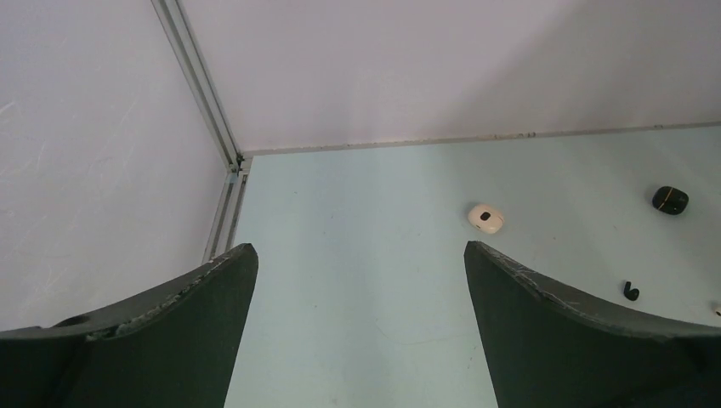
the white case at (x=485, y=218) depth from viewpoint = 595 mm
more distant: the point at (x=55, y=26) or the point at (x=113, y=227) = the point at (x=113, y=227)
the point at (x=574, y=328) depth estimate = 71 mm
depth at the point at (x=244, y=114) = 707 mm
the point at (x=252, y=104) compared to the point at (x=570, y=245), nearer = the point at (x=570, y=245)
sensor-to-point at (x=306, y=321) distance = 511 mm
